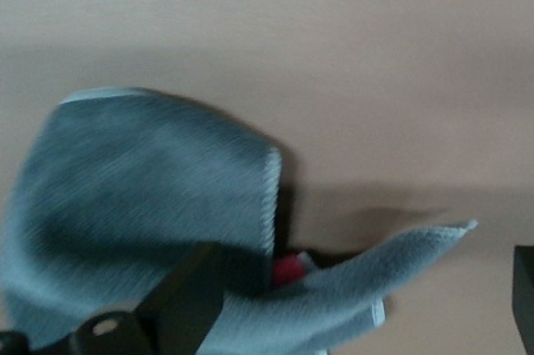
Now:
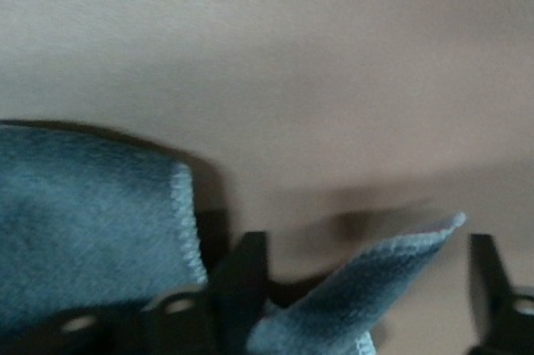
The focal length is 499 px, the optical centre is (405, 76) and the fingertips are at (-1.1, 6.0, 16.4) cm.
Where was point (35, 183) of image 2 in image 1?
[171, 141]
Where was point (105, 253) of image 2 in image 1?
[206, 201]
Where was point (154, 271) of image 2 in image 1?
[236, 222]
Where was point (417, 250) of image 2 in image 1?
[442, 238]
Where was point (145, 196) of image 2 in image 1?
[247, 165]
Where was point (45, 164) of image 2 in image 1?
[181, 129]
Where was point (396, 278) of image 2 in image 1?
[420, 260]
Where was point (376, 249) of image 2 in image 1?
[411, 233]
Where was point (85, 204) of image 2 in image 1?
[202, 163]
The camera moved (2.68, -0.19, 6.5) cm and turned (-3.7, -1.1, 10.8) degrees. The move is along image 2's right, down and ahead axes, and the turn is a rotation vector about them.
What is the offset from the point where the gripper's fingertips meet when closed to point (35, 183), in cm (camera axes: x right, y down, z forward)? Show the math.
In image 1: (171, 141)
Lens distortion: small
With the camera's turn undone = (171, 141) rotated by (3.7, 1.1, -10.8) degrees = (198, 149)
Parallax in x = 198 − 35 = 163 px
Pixels from centre = 198 − 405 = -207 px
Depth = (focal length × move right − pixels from centre × move ahead) ÷ parallax = (499 × 2.68 − (-207) × 6.5) ÷ 163 = (1337.32 − (-1345.5)) ÷ 163 = 2682.82 ÷ 163 = 16.5 cm
Right of the camera ≈ -12.4 cm
Down from the camera ≈ 3.6 cm
Offset = (right, down, depth) − fingertips = (-12.4, 3.6, 16.5) − (-1.1, 6.0, 16.4) = (-11.3, -2.4, 0.1) cm
Between the fingers? no
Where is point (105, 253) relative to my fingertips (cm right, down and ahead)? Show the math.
In image 1: (206, 201)
Lens distortion: small
With the camera's turn undone = (206, 201) rotated by (3.7, 1.1, -10.8) degrees = (243, 200)
Parallax in x = 243 − 105 = 138 px
Pixels from centre = 243 − 405 = -162 px
Depth = (focal length × move right − pixels from centre × move ahead) ÷ parallax = (499 × 2.68 − (-162) × 6.5) ÷ 138 = (1337.32 − (-1053)) ÷ 138 = 2390.32 ÷ 138 = 17.3 cm
Right of the camera = (x − centre x) × depth ÷ focal length = (105 − 405) × 17.3 ÷ 499 = -10.4 cm
Down from the camera = (y − centre y) × depth ÷ focal length = (253 − 76) × 17.3 ÷ 499 = 6.1 cm
Offset = (right, down, depth) − fingertips = (-10.4, 6.1, 17.3) − (-1.1, 6.0, 16.4) = (-9.3, 0.1, 0.9) cm
Between the fingers? no
